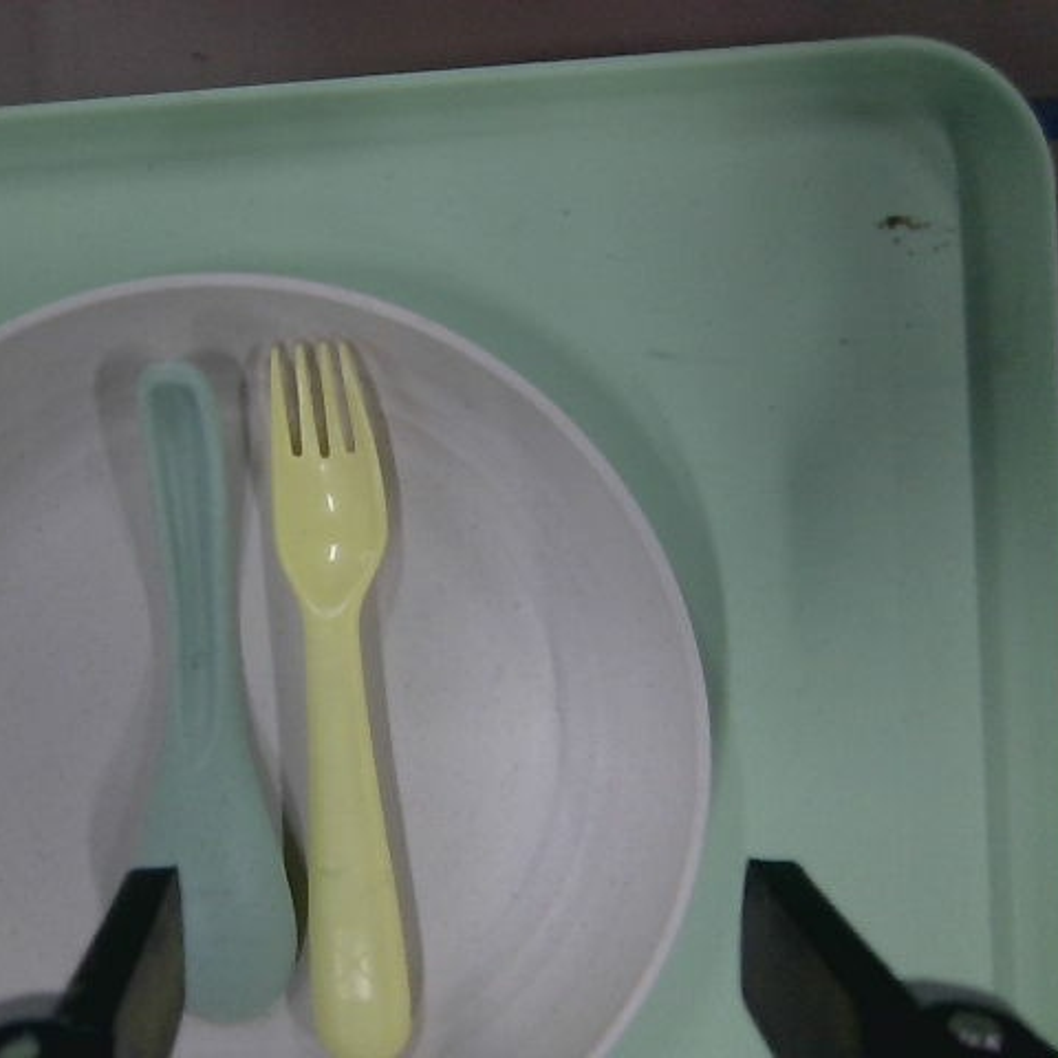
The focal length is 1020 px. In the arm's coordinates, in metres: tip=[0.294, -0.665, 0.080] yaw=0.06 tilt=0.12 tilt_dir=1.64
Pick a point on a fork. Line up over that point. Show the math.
Fork: at (340, 728)
Spot straight below the gripper: (438, 790)
Offset right in the picture ≈ -0.022 m
Offset up in the picture ≈ 0.015 m
Picture right, in the arm's axes = (cos(yaw), sin(yaw)) = (cos(0.06), sin(0.06)) = (0.998, 0.060)
Picture up, in the arm's axes = (-sin(yaw), cos(yaw)) = (-0.060, 0.998)
Move = offset right · picture right + offset up · picture up = -0.022 · (0.998, 0.060) + 0.015 · (-0.060, 0.998) = (-0.023, 0.014) m
Goal = tip + move = (0.294, -0.665) + (-0.023, 0.014) = (0.271, -0.651) m
Length of the move = √((-0.023)² + 0.014²) = 0.027 m
Already lined up (within 0.02 m)? 0.027 ≥ 0.02, so no
